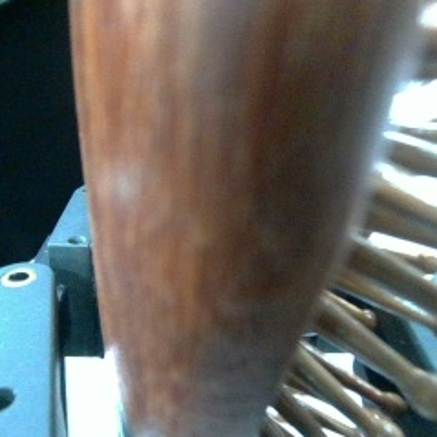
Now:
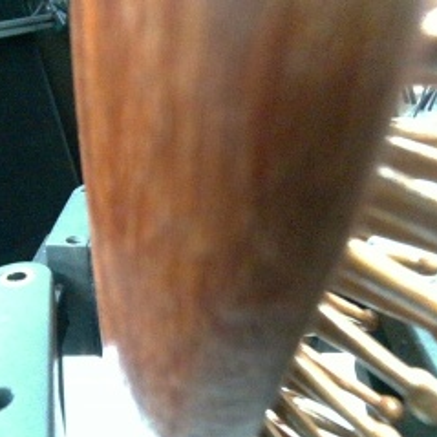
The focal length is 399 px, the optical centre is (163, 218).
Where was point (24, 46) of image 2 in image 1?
out of view
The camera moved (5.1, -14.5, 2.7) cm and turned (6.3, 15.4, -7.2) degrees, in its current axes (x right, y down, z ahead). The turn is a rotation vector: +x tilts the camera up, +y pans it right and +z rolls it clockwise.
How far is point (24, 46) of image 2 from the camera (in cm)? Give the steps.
Same point in image 1: out of view, so can't triangulate
Depth by eye: about 115.5 cm
